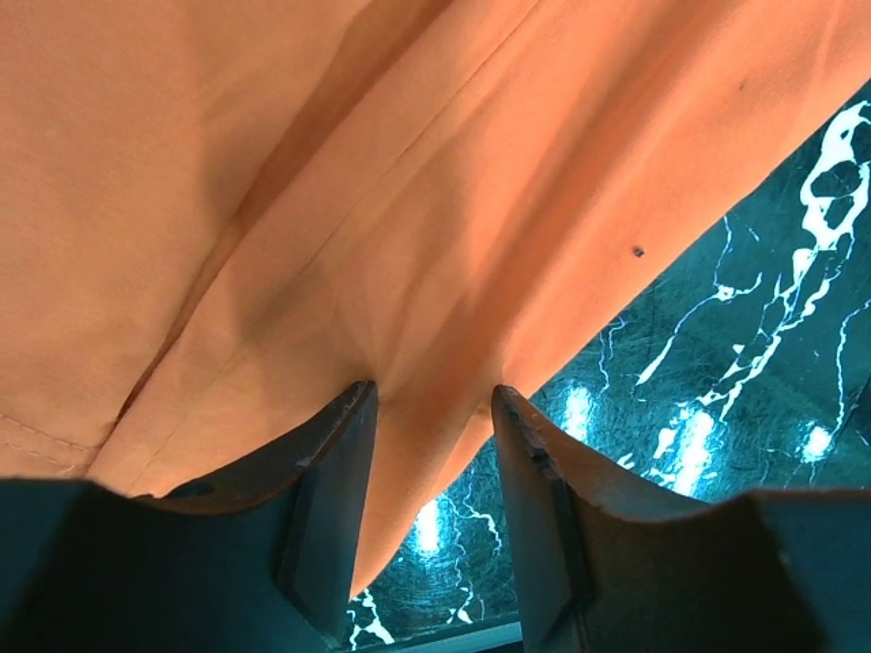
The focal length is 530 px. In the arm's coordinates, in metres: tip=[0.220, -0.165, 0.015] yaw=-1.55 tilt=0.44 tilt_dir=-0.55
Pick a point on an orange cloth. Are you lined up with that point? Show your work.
Orange cloth: pixel (274, 203)
Going straight down, the gripper lands at: (430, 400)
Gap right in the picture ≈ -0.036 m
Gap up in the picture ≈ 0.058 m
Picture right, in the arm's axes = (cos(yaw), sin(yaw)) = (cos(-1.55), sin(-1.55)) = (0.021, -1.000)
Picture up, in the arm's axes = (-sin(yaw), cos(yaw)) = (1.000, 0.021)
Move = gap right × picture right + gap up × picture up = -0.036 × (0.021, -1.000) + 0.058 × (1.000, 0.021) = (0.057, 0.037) m
New position = tip + move = (0.220, -0.165) + (0.057, 0.037) = (0.277, -0.128) m
Distance to move = √(0.057² + 0.037²) = 0.068 m
Lined up (within 0.02 m)? 0.068 ≥ 0.02, so no
